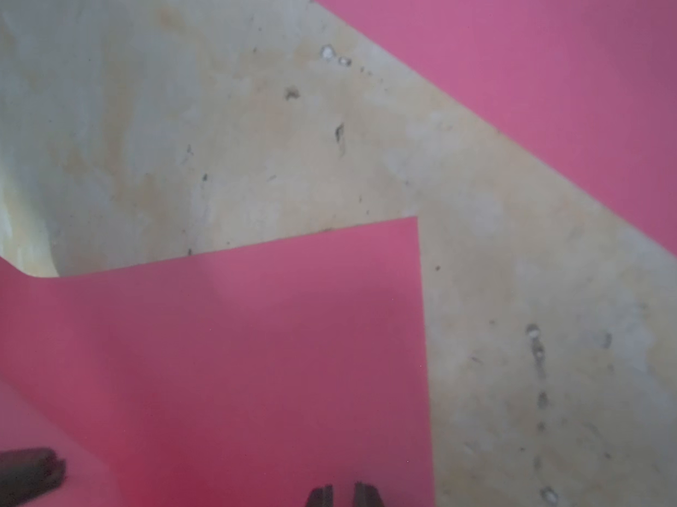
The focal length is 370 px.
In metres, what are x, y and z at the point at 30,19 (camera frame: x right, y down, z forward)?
(-0.140, -0.098, 0.179)

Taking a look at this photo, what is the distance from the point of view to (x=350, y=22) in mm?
99

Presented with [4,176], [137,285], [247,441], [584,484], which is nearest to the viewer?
[584,484]

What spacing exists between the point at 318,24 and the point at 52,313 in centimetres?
14.9

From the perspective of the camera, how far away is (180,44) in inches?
5.11

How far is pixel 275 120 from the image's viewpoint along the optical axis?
0.360ft

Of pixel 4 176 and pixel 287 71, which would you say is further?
pixel 4 176

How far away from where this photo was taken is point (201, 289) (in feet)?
0.396

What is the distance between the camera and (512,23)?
0.260ft

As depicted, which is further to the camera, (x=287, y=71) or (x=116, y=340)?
(x=116, y=340)

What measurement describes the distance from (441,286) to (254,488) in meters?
0.080

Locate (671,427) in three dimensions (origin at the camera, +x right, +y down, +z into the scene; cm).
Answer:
(6.1, 3.0, 6.4)

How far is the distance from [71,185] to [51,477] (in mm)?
115

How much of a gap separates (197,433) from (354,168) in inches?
3.66

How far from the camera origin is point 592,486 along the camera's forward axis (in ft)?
0.225

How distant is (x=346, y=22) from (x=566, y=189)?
0.217 feet

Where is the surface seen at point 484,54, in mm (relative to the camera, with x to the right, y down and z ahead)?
(32, -40, 82)

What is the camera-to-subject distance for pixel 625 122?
6.9 centimetres

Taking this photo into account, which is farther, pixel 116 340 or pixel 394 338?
pixel 116 340

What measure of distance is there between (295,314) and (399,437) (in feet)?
0.134

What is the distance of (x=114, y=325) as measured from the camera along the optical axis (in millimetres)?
139

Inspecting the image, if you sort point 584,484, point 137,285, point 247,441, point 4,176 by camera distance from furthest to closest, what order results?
point 4,176 → point 137,285 → point 247,441 → point 584,484

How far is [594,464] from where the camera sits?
6.9cm
